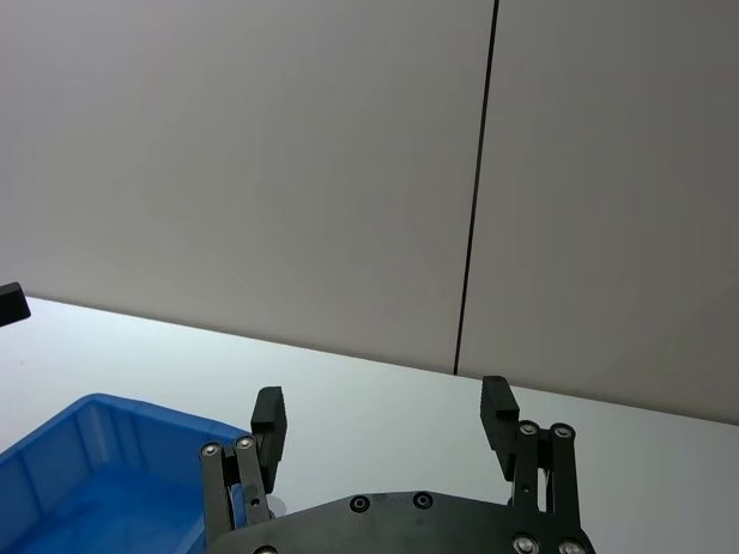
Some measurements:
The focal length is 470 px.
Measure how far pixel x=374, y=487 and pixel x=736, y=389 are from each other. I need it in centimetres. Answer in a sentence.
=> distance from pixel x=374, y=487 to pixel x=736, y=389 is roughly 38.7cm
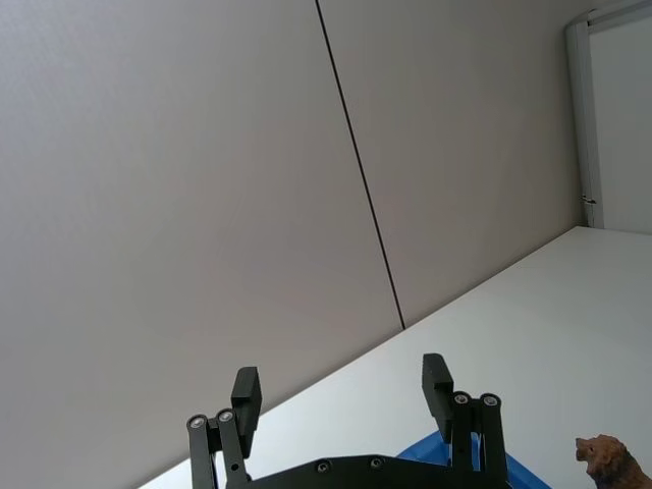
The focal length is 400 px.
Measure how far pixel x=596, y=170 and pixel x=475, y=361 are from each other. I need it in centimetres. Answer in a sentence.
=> distance from pixel x=596, y=170 to pixel x=475, y=361 is roughly 42.9cm
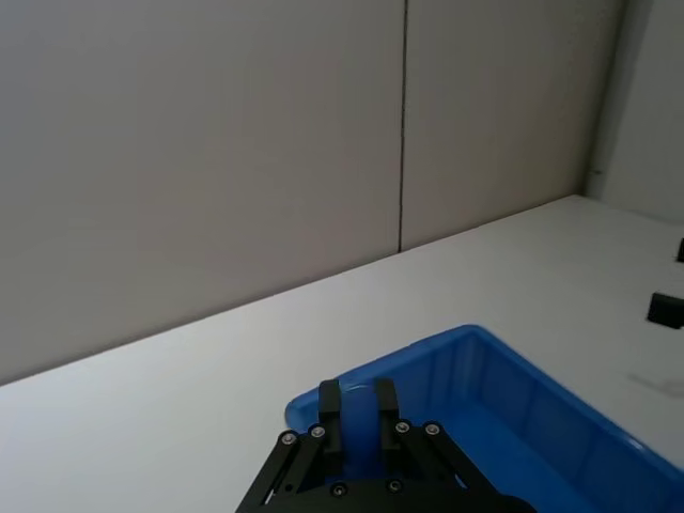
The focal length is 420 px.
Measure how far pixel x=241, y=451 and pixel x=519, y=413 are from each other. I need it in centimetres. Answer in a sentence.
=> distance from pixel x=241, y=451 to pixel x=519, y=413 is roughly 22.1cm
